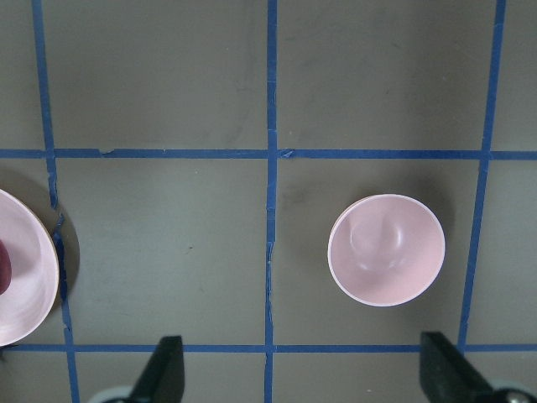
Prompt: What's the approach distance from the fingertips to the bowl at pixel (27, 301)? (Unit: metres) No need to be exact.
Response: 0.28 metres along the approach axis.

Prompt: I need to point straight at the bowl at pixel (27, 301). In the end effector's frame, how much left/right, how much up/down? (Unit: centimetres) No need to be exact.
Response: Move 30 centimetres left and 9 centimetres down.

